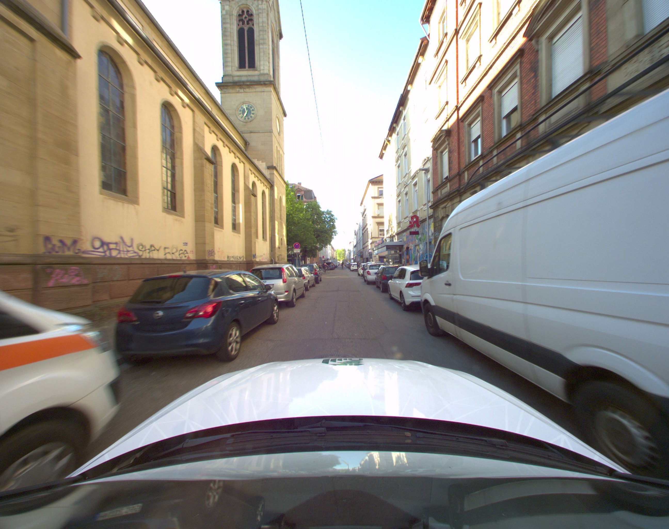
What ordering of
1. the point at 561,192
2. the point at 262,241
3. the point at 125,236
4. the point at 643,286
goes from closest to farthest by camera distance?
1. the point at 643,286
2. the point at 561,192
3. the point at 125,236
4. the point at 262,241

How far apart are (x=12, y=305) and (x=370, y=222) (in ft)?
159

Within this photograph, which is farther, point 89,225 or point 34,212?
point 89,225

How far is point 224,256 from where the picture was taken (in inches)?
563

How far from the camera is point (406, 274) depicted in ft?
27.1

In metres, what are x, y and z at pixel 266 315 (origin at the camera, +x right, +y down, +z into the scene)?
(-1.70, 1.21, 5.83)

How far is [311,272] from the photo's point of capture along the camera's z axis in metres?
16.5

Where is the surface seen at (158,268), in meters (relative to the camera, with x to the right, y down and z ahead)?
(-6.44, 0.19, 8.91)

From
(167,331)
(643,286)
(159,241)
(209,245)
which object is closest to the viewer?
(643,286)

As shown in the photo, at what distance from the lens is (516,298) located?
2629 millimetres

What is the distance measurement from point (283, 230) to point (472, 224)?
2469 cm

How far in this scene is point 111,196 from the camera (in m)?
7.34

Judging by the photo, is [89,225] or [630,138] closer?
[630,138]

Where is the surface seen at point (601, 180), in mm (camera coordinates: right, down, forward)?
(1902, -588, 1817)

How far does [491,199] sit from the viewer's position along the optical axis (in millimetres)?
3145

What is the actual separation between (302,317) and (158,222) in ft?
22.0

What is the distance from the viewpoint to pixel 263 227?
2254 centimetres

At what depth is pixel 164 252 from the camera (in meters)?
9.48

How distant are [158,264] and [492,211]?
1029 cm

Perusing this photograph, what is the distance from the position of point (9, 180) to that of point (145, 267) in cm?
393

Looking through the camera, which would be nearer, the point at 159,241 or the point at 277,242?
the point at 159,241

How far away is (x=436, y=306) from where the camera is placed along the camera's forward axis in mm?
4958

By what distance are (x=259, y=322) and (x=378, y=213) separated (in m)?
41.7
